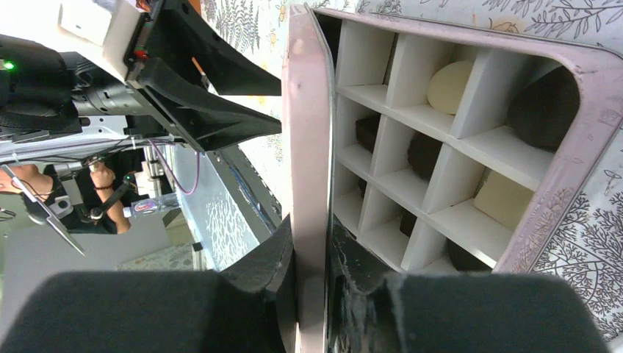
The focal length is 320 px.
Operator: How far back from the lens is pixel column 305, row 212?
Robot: About 9.4cm.
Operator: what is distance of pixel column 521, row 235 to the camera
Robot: About 15.9cm.
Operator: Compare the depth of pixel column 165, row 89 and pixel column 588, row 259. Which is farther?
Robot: Pixel column 165, row 89.
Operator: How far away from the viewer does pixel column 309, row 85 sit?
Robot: About 8.1cm.
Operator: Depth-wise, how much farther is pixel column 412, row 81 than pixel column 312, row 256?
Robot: About 9.6cm.
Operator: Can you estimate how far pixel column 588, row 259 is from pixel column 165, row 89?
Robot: About 27.4cm.
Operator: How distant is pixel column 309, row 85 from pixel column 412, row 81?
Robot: About 13.8cm.
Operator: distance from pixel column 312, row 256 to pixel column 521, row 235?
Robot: About 12.0cm.
